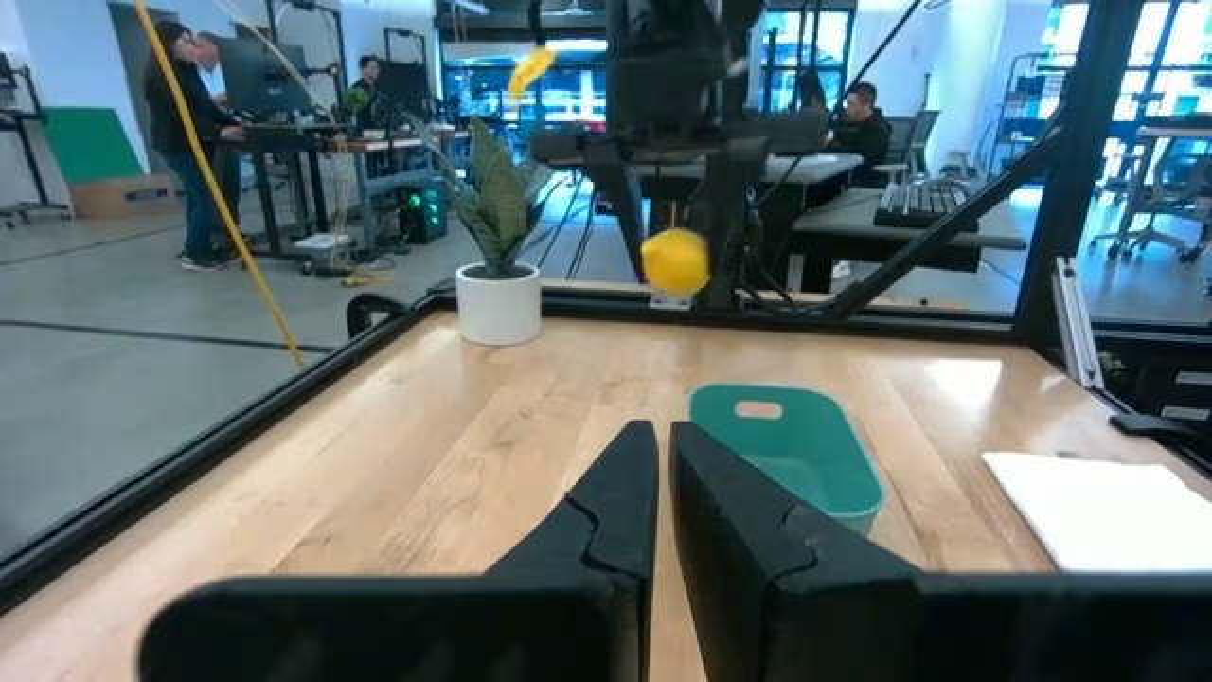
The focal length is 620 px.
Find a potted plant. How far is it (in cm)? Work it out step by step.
Pixel: (499, 207)
Opposite edges: (474, 120), (528, 340)
Apparent size = sqrt((528 - 474)**2 + (340 - 120)**2) = 227 px
Real size ~ 23.8 cm
Depth = focal length * real size / apparent size = 620 * 23.8 / 227 = 65.0 cm
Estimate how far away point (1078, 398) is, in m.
0.569
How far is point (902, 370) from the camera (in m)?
0.626
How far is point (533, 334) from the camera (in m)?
0.698
